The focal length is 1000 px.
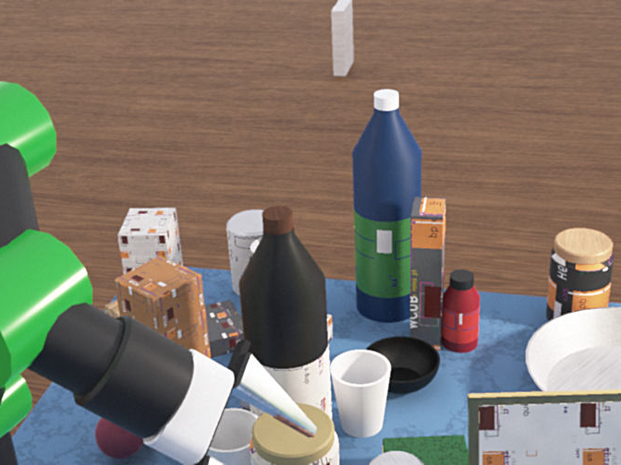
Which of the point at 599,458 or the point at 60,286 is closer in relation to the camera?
the point at 60,286

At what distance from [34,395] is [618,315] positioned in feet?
4.902

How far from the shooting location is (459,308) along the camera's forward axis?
1.248 meters

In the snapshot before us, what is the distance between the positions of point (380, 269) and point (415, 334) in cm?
9.6

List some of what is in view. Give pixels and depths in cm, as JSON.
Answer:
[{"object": "bottle", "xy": [287, 313], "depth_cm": 97.8}, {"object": "box", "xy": [427, 268], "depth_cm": 122.9}]

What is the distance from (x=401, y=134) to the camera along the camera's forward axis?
1.238m

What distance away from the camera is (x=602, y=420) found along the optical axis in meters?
0.902

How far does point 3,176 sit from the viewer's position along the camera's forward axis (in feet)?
2.277

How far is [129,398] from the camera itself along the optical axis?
25.87 inches

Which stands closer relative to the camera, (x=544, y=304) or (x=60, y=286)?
(x=60, y=286)

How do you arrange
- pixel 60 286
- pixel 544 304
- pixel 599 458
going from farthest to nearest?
pixel 544 304, pixel 599 458, pixel 60 286

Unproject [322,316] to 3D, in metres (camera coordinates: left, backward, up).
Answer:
(-0.013, -1.011, -0.086)

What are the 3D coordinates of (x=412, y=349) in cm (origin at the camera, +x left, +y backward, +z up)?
(-12.8, -125.5, -14.6)

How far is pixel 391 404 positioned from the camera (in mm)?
1197

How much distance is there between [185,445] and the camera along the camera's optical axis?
0.685m

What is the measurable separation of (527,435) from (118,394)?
1.365 feet

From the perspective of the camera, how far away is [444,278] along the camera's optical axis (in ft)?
8.811

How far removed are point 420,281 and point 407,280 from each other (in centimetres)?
8.3
